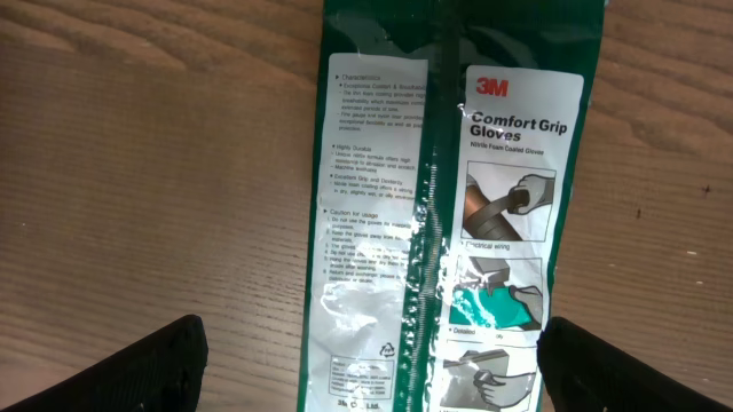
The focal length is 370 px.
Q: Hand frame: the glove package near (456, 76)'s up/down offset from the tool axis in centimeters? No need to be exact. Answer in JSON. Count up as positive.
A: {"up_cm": 5}
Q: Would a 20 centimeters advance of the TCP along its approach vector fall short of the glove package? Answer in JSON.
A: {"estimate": false}
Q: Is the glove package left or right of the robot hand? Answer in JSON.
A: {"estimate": "right"}
